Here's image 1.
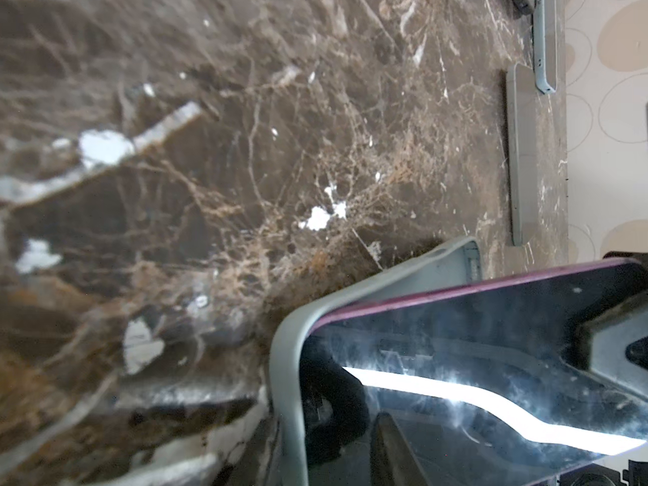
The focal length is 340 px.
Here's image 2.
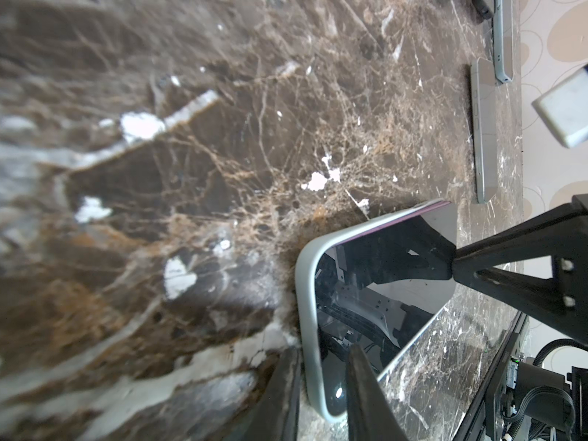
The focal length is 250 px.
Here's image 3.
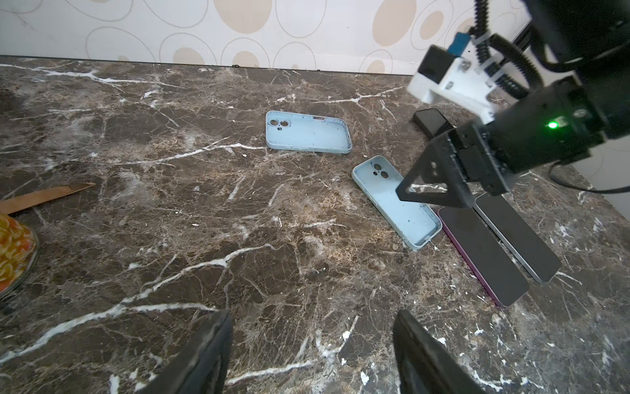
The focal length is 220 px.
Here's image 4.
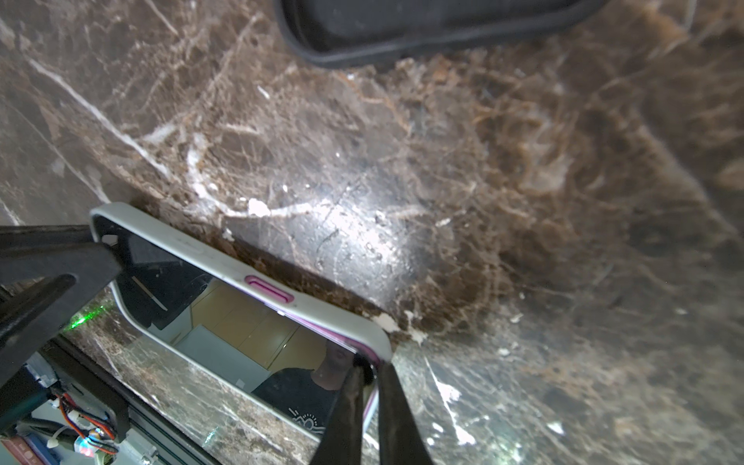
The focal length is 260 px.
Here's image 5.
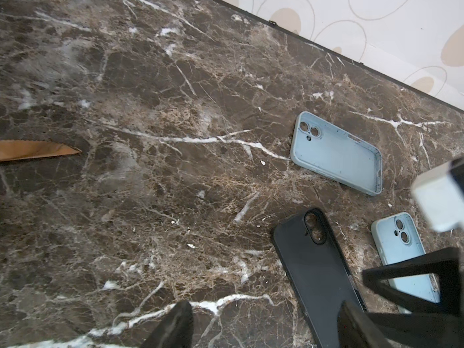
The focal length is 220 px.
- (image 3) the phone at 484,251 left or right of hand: right
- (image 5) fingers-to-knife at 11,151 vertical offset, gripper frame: up by 30 mm
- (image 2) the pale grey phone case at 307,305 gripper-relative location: left by 4 mm, up by 20 mm, forward by 8 mm
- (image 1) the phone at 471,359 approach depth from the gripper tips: 24 mm
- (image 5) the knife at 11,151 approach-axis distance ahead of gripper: 119 mm
